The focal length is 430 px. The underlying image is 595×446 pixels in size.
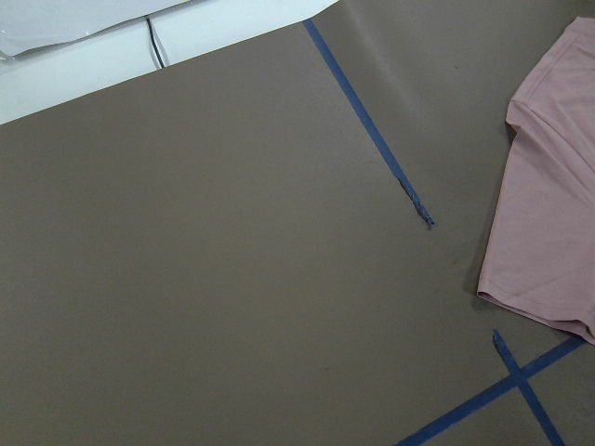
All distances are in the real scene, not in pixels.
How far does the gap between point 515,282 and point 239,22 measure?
0.441 meters

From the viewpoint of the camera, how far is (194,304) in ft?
1.186

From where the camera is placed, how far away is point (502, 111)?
0.448 m

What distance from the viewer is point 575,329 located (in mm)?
381

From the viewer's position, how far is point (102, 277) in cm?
36.1

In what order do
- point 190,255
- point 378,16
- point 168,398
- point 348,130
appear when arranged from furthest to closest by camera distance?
1. point 378,16
2. point 348,130
3. point 190,255
4. point 168,398

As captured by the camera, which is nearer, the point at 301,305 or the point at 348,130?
the point at 301,305

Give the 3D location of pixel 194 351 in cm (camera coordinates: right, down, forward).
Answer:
(-8.4, 10.2, 35.0)

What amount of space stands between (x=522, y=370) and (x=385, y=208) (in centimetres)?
18.1

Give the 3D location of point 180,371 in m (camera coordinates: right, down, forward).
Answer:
(-0.093, 0.116, 0.345)

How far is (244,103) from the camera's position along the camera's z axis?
423mm

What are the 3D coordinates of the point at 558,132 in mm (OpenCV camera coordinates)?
(269, -96, 446)

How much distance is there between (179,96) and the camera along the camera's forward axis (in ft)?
1.374

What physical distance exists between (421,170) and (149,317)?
28.1 centimetres

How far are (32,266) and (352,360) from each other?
0.278m

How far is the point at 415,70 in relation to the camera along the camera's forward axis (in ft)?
1.486

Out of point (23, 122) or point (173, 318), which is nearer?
point (173, 318)

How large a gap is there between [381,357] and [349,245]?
0.325 ft

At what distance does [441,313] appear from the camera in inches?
14.87

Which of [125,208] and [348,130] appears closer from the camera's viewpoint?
[125,208]

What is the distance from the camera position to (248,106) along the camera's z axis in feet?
1.386

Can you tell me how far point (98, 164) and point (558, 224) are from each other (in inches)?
17.08

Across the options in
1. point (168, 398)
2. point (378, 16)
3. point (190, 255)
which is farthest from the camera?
point (378, 16)
